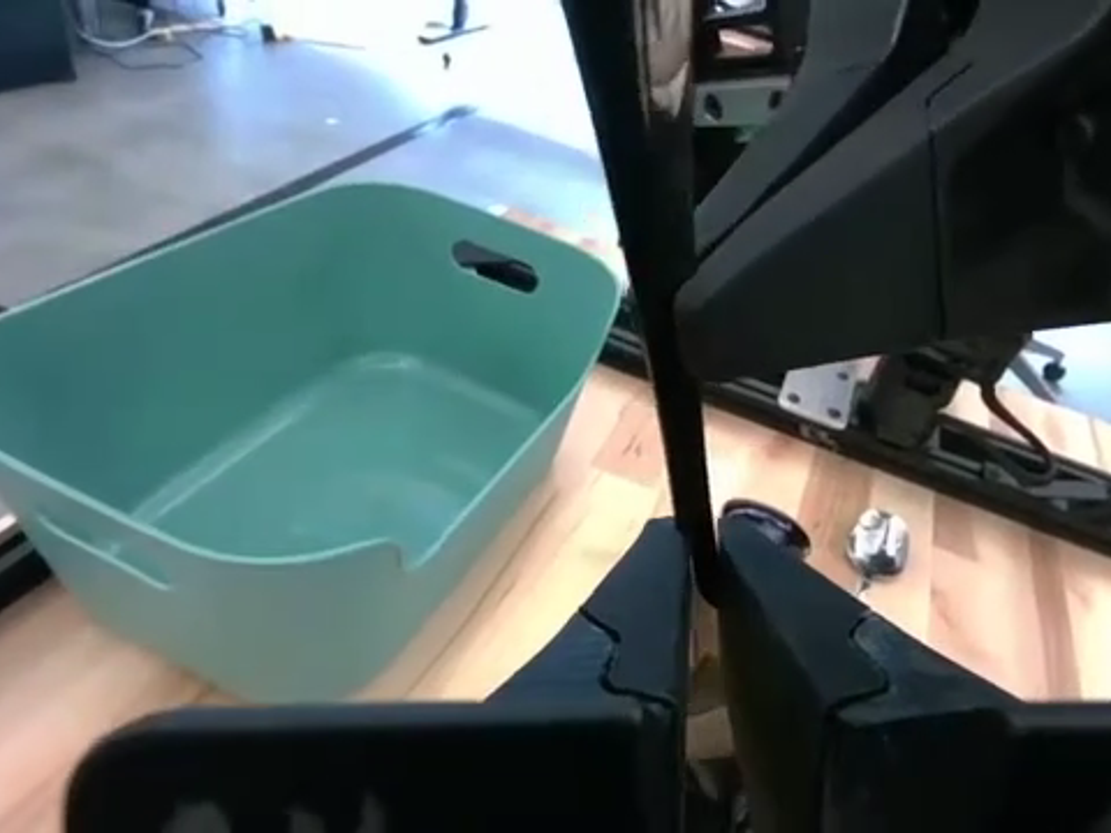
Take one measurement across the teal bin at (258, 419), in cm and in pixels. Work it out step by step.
Real span: about 27.5 cm
Edges: (83, 604), (431, 195)
Span in pixels = sqrt((431 - 83)^2 + (604 - 195)^2) = 537 px
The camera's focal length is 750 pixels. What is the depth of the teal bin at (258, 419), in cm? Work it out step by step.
Depth = focal length * real span / span in pixels = 750 * 27.5 / 537 = 38.4 cm
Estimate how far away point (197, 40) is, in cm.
324.2
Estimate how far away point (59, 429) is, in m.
0.31
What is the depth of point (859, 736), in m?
0.05
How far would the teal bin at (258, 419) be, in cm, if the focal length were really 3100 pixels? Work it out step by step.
Depth = focal length * real span / span in pixels = 3100 * 27.5 / 537 = 158.8 cm
